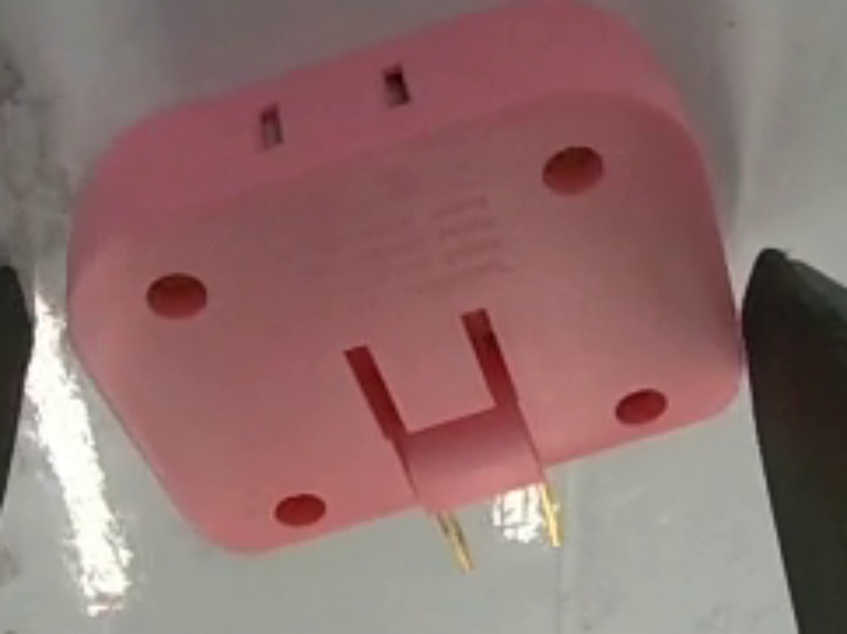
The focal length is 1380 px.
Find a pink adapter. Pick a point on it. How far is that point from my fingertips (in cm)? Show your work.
Where the fingertips would meet: at (379, 302), depth ≈ 14.9 cm
Pink adapter: at (400, 274), depth ≈ 13.3 cm
Ahead = object depth − fingertip depth = 13.3 − 14.9 = -1.6 cm
Right of the fingertips ≈ 0.2 cm
Down from the fingertips ≈ -0.5 cm
Straight-line distance = √(ahead² + right² + down²) = √((-1.6)² + 0.2² + (-0.5)²) = 1.7 cm
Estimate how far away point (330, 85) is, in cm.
13.4
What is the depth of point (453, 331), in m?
0.14
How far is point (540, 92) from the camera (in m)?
0.12
